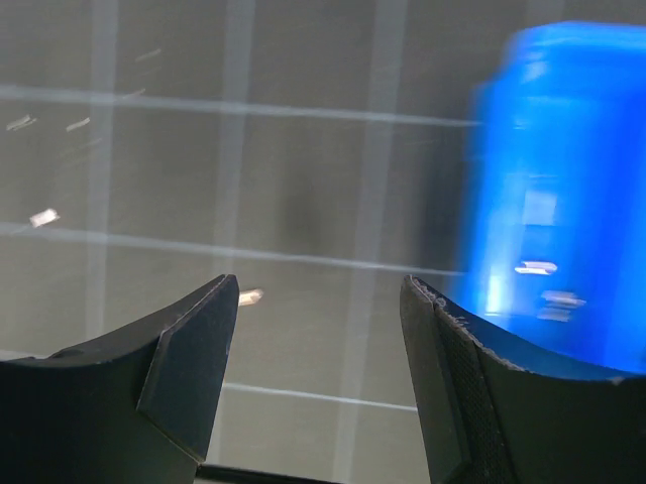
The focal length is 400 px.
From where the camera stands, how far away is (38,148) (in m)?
0.31

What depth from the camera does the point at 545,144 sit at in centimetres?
27.0

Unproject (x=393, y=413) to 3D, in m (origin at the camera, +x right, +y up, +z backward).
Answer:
(0.053, -0.133, -0.303)

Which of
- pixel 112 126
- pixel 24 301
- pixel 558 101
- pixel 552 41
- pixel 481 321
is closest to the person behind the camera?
pixel 481 321

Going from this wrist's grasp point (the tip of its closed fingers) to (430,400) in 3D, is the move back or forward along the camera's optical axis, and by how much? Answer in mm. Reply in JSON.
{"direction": "back", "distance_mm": 39}

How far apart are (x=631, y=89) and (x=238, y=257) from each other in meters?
0.29

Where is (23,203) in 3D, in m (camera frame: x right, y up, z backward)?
(-0.242, 0.031, -0.315)

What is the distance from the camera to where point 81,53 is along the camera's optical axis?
0.30 meters

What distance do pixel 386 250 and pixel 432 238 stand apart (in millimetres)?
35

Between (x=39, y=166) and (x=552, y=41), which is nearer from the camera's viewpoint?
(x=552, y=41)

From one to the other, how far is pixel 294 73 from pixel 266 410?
10.21 inches

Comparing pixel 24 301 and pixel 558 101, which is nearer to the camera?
pixel 558 101

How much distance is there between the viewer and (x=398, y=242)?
11.42 inches

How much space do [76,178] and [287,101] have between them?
178mm

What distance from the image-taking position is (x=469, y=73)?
27.4 cm

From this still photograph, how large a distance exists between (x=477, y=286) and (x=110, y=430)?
26.2cm

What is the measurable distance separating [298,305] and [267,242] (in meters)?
0.05

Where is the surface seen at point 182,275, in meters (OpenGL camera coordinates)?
(-0.111, -0.027, -0.308)

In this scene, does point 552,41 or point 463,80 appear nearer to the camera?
point 552,41

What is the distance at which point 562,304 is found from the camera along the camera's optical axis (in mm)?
278

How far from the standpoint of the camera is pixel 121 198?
30.6 cm

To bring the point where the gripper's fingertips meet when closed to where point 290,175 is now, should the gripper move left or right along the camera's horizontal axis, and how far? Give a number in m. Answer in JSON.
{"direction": "left", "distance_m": 0.023}

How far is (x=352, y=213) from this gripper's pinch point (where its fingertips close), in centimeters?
14.9

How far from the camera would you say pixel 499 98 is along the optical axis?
0.27 m

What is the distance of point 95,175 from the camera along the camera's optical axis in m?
0.31

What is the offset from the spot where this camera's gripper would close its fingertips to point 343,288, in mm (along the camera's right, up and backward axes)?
(17, -18, -148)

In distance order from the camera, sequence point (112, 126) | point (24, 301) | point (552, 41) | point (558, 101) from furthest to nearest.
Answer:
point (24, 301), point (112, 126), point (558, 101), point (552, 41)
